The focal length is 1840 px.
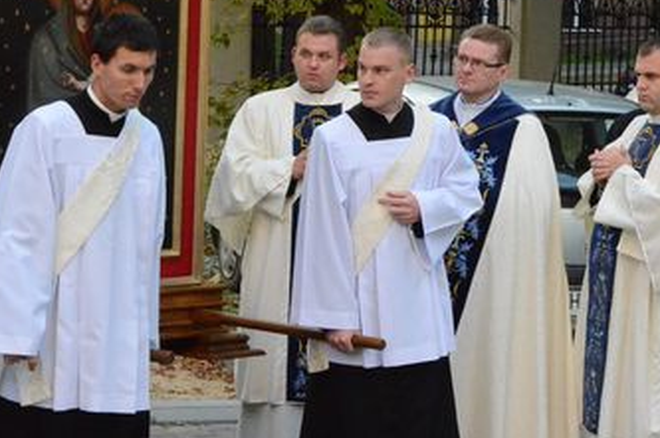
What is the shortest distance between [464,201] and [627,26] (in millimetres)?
12219

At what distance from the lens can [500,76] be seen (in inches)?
312

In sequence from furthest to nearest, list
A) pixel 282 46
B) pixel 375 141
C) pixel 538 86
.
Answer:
pixel 282 46 > pixel 538 86 > pixel 375 141

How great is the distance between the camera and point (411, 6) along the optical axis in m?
17.5

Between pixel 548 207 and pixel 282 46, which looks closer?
pixel 548 207

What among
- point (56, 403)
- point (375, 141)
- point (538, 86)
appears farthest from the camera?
point (538, 86)

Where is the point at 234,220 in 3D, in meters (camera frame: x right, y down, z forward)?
(-0.41, 0.01, 7.98)

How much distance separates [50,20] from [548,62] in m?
12.1

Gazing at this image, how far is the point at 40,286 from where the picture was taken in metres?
5.76

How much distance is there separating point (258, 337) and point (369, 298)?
121 cm

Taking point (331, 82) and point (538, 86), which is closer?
point (331, 82)

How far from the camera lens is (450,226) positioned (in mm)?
7124

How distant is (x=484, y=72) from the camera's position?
7821mm

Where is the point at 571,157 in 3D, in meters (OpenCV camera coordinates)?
(1.49, -0.38, 11.52)

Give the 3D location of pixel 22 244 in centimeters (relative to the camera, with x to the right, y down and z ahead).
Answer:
(-97, 8, 577)

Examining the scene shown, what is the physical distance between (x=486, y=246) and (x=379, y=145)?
0.95 m

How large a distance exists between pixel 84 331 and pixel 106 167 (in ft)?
1.75

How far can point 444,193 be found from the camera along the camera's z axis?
708 centimetres

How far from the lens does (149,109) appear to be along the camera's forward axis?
7262 mm

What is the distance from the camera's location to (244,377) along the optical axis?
797 cm

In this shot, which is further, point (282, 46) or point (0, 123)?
point (282, 46)

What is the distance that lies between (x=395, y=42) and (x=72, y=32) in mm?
1215

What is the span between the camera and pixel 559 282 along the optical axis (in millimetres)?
7886
